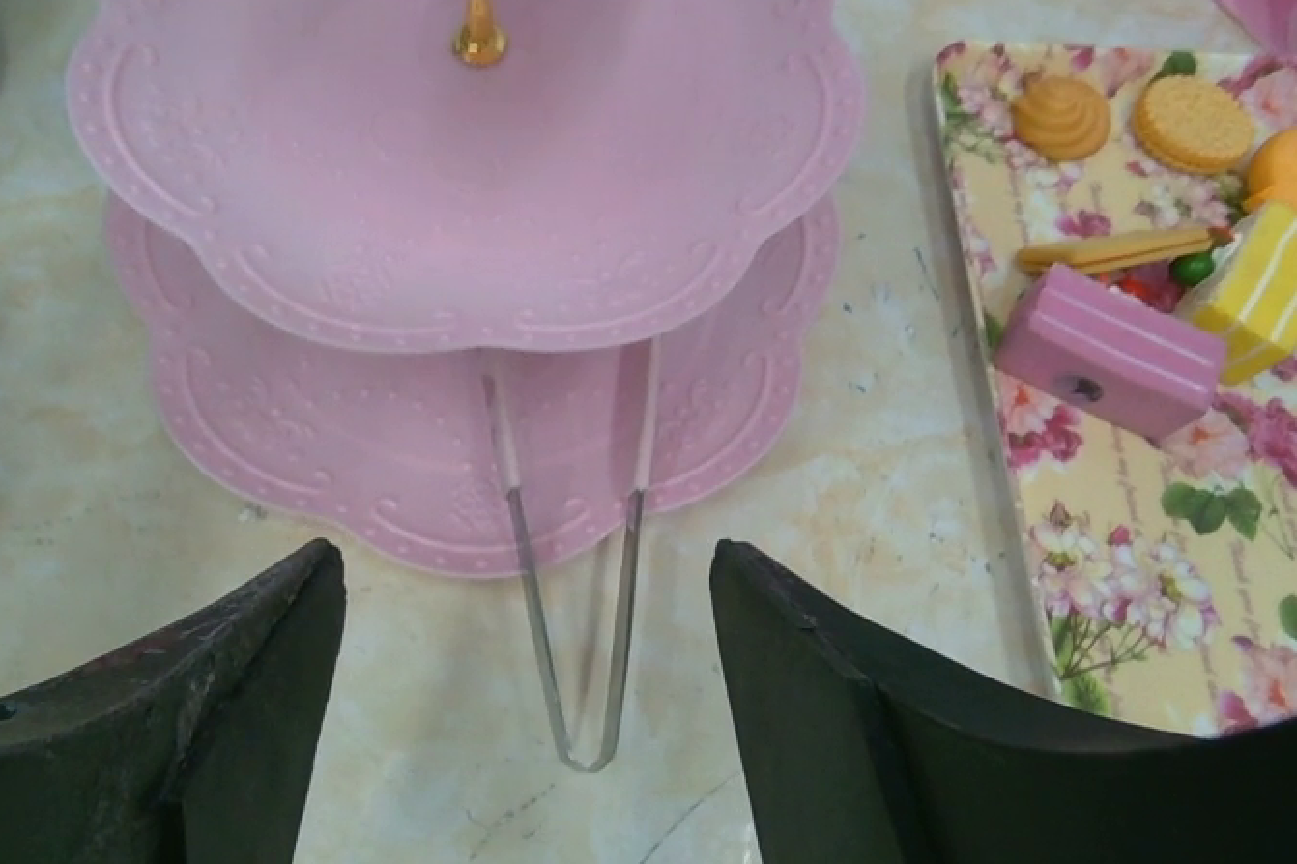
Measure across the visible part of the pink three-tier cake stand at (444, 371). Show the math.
True span ~ 22.3 cm
Edge pixels: (153, 371), (801, 371)
Apparent span = 801 - 153 = 648 px
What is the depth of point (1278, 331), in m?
0.294
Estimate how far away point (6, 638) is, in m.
0.265
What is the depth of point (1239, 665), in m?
0.279
